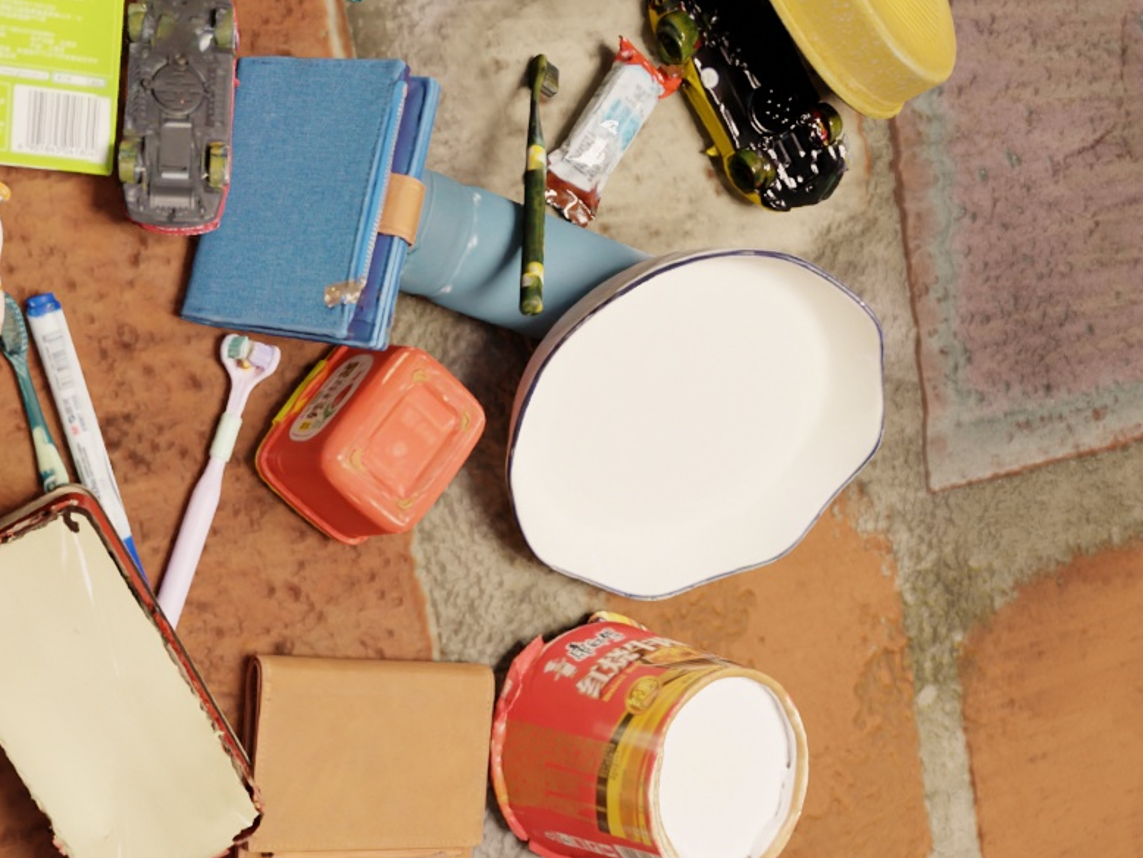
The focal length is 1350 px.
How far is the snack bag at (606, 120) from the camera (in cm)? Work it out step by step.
Endpoints: (651, 60), (557, 211)
Actual size ≈ 9.6 cm
Size in the image = √((651 - 557)² + (211 - 60)²) = 178 px
Depth = focal length · actual size / size in the image = 1350 · 9.6 / 178 = 72.8 cm
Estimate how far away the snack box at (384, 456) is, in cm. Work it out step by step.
Endpoints: (438, 360), (307, 522)
Actual size ≈ 10.0 cm
Size in the image = √((438 - 307)² + (522 - 360)²) = 208 px
Depth = focal length · actual size / size in the image = 1350 · 10.0 / 208 = 64.9 cm
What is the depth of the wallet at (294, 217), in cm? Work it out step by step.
Endpoints: (346, 59), (279, 336)
Actual size ≈ 13.3 cm
Size in the image = √((346 - 279)² + (336 - 59)²) = 285 px
Depth = focal length · actual size / size in the image = 1350 · 13.3 / 285 = 63.0 cm
